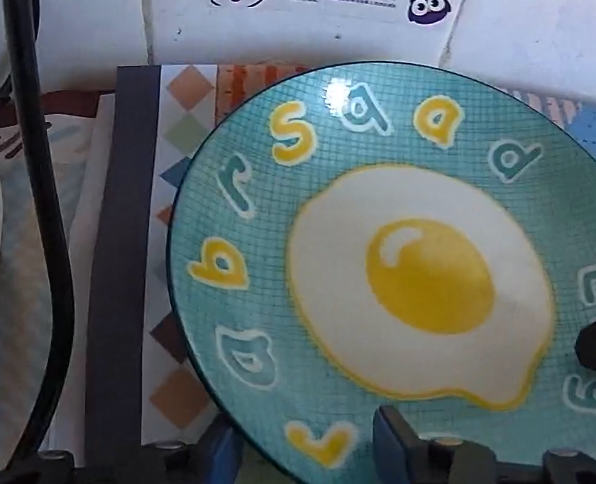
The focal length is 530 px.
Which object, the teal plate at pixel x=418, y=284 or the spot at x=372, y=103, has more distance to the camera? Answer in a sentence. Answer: The farther one is the spot at x=372, y=103.
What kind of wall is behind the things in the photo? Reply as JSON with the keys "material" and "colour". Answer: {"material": "tile", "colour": "white"}
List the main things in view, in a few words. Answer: Decorated plate, black cable or tube, patterned flat items, tiled wall, gripper fingers
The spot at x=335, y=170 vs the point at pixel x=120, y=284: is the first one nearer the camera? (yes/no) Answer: No.
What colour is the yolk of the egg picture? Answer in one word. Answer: Yellow
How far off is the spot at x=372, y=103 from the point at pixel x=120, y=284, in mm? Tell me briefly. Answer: 136 mm or so.
